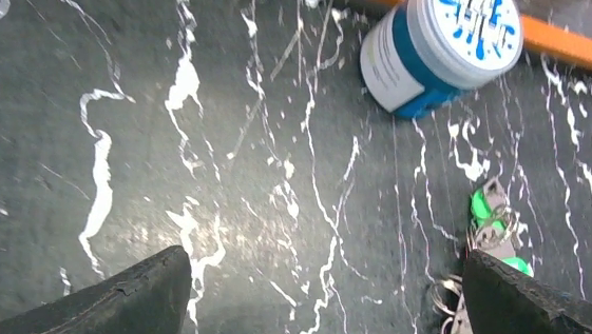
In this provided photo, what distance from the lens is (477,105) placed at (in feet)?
1.04

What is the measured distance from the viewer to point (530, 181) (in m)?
0.32

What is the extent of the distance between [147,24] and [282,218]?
0.12 m

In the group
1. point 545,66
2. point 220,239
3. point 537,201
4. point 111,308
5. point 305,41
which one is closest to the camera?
point 111,308

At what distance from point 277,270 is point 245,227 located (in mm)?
27

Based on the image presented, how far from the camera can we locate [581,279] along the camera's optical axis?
315mm

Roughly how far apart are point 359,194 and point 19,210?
0.17 meters

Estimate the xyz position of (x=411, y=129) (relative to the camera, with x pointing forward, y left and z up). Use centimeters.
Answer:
(28.8, -7.3, 2.4)

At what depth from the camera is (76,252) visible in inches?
7.93

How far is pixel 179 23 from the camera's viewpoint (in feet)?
0.81

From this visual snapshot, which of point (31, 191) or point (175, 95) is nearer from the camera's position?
point (31, 191)

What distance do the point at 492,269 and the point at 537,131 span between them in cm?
26.0

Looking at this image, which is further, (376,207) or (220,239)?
(376,207)

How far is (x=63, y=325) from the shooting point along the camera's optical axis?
0.09 meters

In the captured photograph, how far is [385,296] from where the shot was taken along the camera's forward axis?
0.25m

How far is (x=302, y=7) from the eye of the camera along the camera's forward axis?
279mm

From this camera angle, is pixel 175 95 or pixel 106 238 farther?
pixel 175 95

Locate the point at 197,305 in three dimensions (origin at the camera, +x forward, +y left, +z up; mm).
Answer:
(214, 46, -65)

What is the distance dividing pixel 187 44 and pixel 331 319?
16.2cm

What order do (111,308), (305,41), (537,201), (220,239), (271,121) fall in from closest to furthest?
(111,308) < (220,239) < (271,121) < (305,41) < (537,201)

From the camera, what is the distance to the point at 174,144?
9.03 inches

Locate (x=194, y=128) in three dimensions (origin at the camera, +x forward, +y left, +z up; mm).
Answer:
(236, 50, 19)

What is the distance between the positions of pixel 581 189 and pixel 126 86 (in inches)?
12.94
